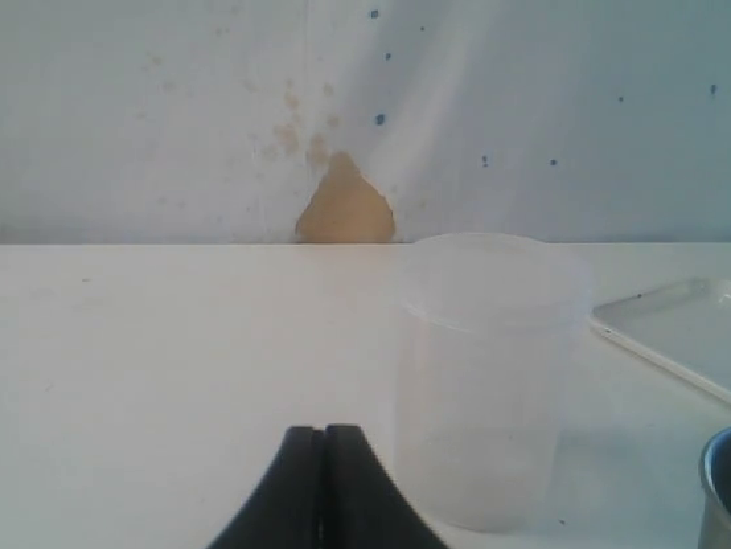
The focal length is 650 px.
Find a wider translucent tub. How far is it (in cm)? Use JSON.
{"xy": [485, 385], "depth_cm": 27.9}
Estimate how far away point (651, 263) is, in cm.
60.5
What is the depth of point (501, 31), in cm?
55.3
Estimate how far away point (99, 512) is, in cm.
32.6
